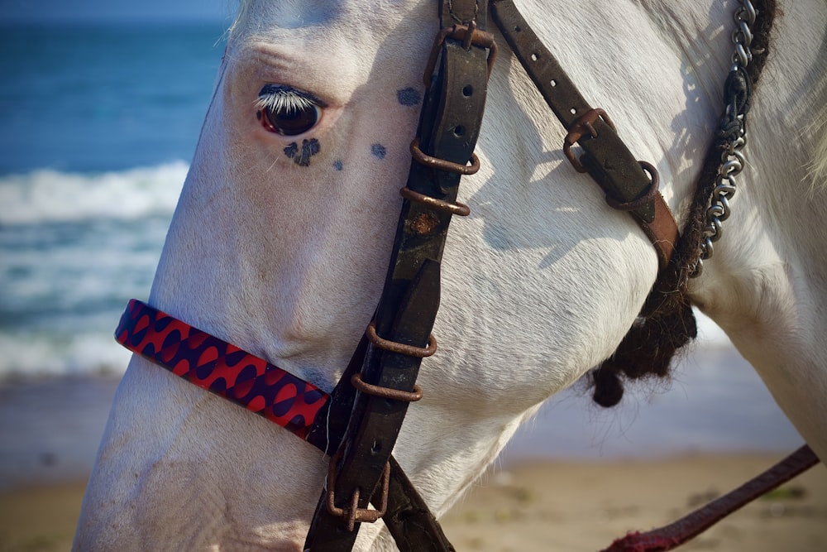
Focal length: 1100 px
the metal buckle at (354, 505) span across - 1.6 inches
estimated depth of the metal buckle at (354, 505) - 25.5 inches
